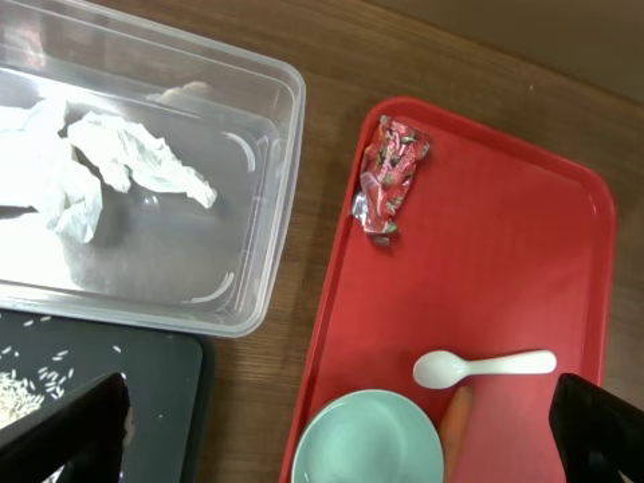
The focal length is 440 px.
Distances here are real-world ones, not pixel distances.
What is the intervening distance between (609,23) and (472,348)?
0.344 metres

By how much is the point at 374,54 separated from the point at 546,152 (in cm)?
20.8

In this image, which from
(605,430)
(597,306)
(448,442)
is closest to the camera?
(605,430)

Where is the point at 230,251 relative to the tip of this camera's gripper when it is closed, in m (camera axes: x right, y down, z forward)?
(-0.079, -0.026, 0.269)

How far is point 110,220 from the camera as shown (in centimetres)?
34.5

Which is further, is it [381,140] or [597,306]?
[597,306]

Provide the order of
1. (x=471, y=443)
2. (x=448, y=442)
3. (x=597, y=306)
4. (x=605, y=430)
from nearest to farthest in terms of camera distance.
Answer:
(x=605, y=430)
(x=448, y=442)
(x=471, y=443)
(x=597, y=306)

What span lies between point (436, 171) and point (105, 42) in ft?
0.973

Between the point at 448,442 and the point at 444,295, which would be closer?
the point at 448,442

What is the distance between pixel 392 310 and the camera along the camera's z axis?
1.288ft

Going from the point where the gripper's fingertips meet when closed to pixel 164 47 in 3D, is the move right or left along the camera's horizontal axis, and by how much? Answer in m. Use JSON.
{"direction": "left", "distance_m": 0.107}

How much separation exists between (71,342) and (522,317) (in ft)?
1.301

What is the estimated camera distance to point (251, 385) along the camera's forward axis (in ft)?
1.168

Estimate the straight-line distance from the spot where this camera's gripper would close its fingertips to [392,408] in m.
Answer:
0.271

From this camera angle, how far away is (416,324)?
1.299 ft

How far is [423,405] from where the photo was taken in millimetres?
385

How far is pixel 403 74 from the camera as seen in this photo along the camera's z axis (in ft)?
1.433

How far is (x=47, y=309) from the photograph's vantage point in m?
0.272

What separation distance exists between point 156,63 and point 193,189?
0.095m

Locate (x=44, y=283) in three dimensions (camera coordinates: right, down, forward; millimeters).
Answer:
(-204, 31, 329)

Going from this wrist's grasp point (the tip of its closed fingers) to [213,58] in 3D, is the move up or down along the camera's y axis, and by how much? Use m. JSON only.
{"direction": "up", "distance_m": 0.156}

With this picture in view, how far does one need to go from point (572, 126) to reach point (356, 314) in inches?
13.21

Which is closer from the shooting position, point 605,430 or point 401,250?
point 605,430

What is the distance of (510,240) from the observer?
435 mm

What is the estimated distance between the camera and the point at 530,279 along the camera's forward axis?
1.422ft

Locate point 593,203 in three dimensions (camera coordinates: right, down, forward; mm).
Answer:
(303, -43, 467)

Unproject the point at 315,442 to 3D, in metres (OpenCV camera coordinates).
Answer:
(-0.004, 0.162, 0.351)
